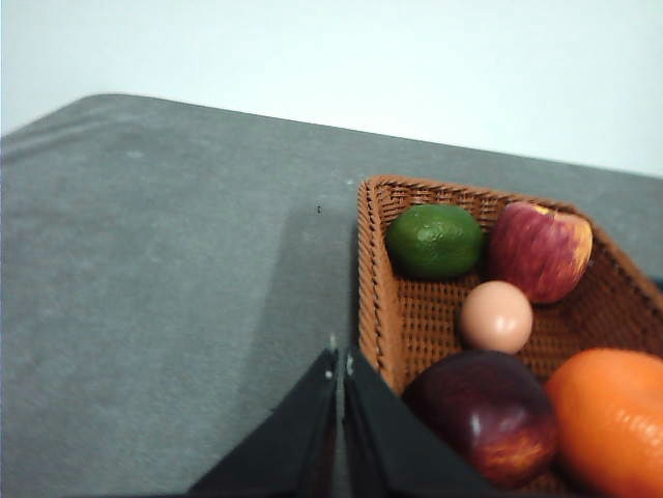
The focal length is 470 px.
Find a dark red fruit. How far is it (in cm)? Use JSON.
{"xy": [484, 416], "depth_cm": 19.3}
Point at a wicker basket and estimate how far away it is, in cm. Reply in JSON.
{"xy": [385, 312], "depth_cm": 24.6}
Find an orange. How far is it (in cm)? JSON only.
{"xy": [611, 418], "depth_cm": 20.7}
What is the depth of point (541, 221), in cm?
33.4
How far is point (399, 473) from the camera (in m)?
0.073
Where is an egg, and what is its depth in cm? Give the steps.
Pixel: (496, 316)
Edge pixels: (461, 310), (532, 322)
Size in the image = √((532 − 461)² + (322 − 310)²) = 72 px
Real size ≈ 4.3 cm
Distance from the camera = focal length × real size / size in the image = 470 × 4.3 / 72 = 28.1 cm
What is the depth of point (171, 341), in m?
0.290
